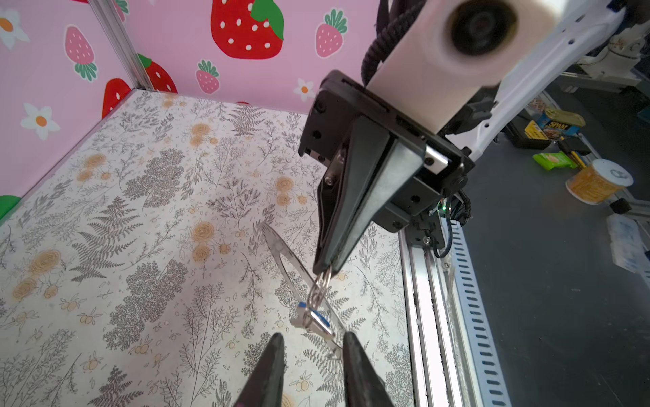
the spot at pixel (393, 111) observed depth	135 millimetres
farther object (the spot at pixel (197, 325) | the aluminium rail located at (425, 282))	the aluminium rail located at (425, 282)
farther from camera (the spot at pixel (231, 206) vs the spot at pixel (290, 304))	the spot at pixel (231, 206)
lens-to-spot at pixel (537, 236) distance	469 millimetres
